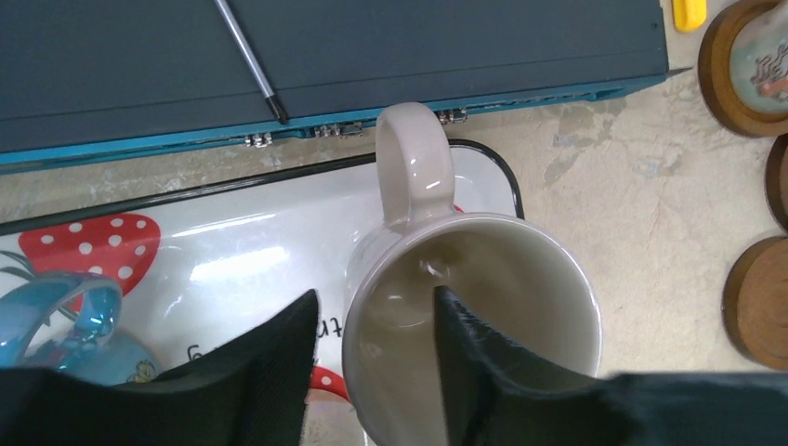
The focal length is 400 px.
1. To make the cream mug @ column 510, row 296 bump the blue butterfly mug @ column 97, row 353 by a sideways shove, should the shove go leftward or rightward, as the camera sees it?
leftward
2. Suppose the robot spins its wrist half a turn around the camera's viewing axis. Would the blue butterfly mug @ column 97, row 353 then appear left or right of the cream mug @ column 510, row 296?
right
